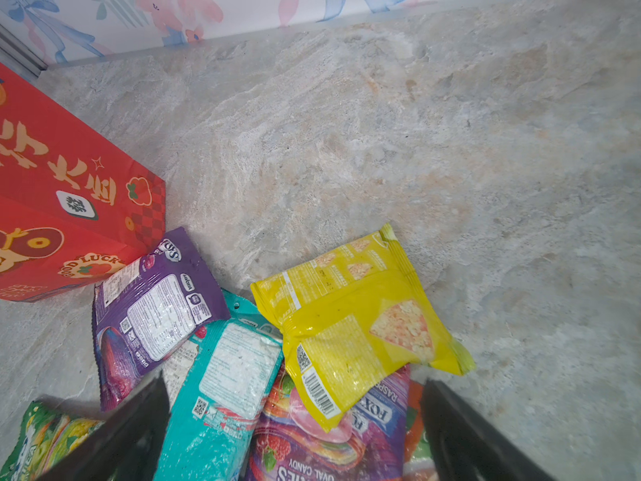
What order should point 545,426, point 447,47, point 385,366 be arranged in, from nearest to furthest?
point 385,366 → point 545,426 → point 447,47

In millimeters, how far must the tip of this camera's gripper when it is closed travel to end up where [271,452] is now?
160

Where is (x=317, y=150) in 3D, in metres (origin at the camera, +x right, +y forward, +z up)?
(-0.006, 0.322, 0.100)

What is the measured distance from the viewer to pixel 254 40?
16.03 inches

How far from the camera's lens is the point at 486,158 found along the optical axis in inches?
11.04

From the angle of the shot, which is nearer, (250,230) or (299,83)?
(250,230)

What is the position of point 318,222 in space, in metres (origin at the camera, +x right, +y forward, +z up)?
(-0.004, 0.293, 0.018)

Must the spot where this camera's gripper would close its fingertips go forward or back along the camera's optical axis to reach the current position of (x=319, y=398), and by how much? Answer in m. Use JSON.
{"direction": "forward", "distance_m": 0.095}

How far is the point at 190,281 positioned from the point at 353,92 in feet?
0.92

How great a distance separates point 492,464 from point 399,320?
4.86 inches

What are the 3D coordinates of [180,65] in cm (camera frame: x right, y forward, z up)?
(-23.2, 42.8, 27.1)

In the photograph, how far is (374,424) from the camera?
19.3 centimetres

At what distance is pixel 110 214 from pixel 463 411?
0.31 metres

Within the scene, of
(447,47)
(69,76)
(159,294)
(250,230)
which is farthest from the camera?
(69,76)

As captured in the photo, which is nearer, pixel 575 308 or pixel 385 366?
pixel 385 366

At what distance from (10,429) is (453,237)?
536mm

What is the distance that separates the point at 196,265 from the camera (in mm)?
281

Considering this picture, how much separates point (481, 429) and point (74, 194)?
305 mm

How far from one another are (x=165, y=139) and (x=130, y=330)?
0.856 ft

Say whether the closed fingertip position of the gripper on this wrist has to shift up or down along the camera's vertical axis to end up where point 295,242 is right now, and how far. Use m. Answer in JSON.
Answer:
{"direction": "up", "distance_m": 0.048}

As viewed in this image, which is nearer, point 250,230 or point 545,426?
point 545,426

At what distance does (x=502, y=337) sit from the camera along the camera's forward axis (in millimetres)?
231

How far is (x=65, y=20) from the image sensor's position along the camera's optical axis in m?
0.46

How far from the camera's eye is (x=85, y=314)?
315mm

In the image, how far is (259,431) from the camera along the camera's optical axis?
0.22 m

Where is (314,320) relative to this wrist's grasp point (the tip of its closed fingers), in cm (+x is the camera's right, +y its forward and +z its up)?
(0.4, 10.8, -0.5)

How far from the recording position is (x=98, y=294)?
11.10 inches
